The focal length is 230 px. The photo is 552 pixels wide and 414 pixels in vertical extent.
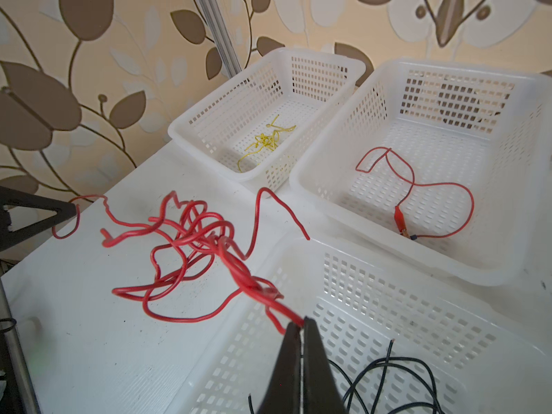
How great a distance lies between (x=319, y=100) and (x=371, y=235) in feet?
1.372

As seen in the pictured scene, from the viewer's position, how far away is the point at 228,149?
557 mm

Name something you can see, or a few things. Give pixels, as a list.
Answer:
- red knot [191,243]

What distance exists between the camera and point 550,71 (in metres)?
0.289

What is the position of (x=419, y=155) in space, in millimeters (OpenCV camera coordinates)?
(266, -90, 399)

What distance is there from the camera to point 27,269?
52.2 centimetres

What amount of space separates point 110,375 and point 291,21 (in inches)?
27.31

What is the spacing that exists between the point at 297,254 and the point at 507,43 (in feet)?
1.397

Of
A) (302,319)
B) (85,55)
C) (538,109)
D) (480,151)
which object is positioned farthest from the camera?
(85,55)

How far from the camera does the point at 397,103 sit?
0.446m

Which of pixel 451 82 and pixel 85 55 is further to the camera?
pixel 85 55

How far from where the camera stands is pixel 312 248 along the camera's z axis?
0.865ft

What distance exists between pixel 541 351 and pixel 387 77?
0.430 metres

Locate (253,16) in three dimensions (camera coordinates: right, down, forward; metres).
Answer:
(-0.054, -0.454, 0.588)

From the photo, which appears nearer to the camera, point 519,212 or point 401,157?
point 519,212

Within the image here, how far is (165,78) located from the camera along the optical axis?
0.663 m

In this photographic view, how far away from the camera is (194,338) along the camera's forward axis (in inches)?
13.60

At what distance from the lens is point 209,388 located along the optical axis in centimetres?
22.3
